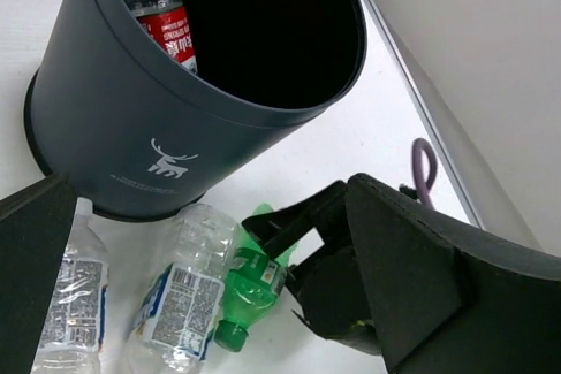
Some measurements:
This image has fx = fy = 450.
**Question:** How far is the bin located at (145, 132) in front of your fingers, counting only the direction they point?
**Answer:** 116 millimeters.

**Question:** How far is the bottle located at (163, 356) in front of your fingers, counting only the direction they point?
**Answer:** 10 millimeters.

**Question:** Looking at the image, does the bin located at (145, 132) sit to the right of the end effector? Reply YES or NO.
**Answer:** NO.

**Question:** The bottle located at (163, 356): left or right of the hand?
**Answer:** Left.

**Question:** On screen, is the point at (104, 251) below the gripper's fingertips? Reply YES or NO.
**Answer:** YES.

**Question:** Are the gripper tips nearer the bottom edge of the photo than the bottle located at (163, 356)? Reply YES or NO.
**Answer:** NO.

